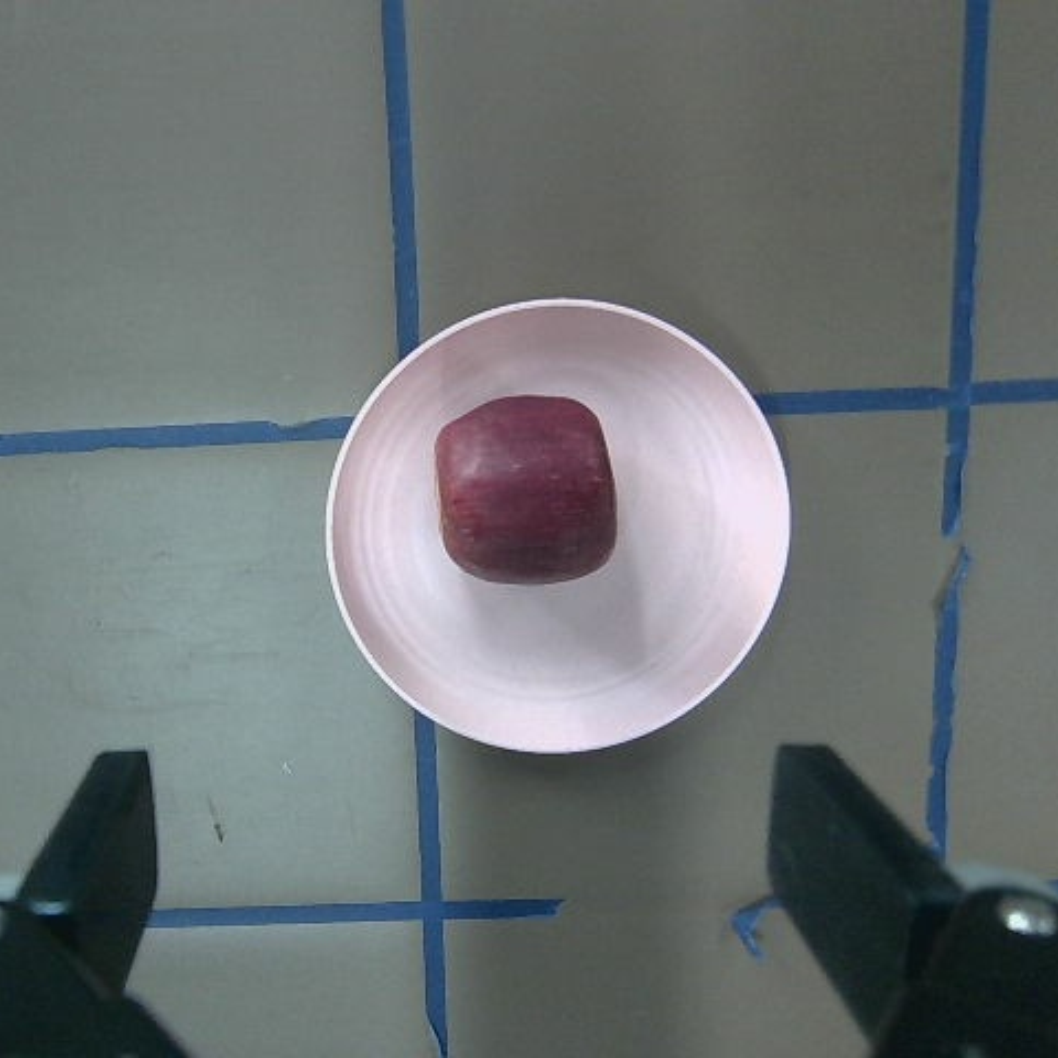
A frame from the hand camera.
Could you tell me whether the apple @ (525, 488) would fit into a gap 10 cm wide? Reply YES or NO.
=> YES
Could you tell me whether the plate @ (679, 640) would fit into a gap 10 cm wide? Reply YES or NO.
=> NO
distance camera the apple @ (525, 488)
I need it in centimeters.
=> around 38.0 cm
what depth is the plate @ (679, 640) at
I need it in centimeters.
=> around 46.2 cm
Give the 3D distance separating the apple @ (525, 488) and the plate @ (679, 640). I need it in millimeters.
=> around 132 mm
